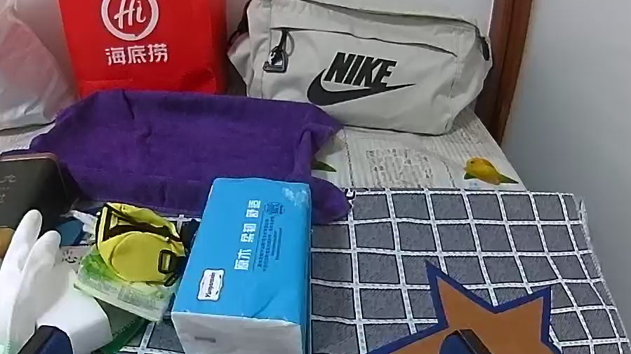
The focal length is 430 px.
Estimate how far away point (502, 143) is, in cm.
73.6
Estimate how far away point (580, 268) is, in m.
0.357
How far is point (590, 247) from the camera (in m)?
0.373
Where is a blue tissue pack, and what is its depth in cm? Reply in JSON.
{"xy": [241, 306], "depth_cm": 28.0}
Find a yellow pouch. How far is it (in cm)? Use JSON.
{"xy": [140, 243], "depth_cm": 32.5}
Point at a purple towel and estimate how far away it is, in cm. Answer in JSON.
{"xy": [143, 148], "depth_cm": 53.7}
